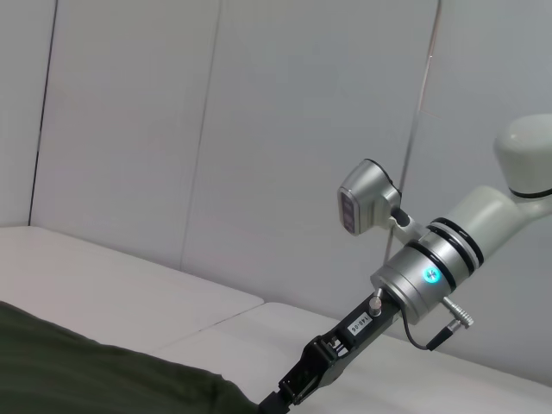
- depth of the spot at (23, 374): 51.5 cm
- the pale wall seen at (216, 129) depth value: 97.8 cm
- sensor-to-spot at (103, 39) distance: 107.0 cm
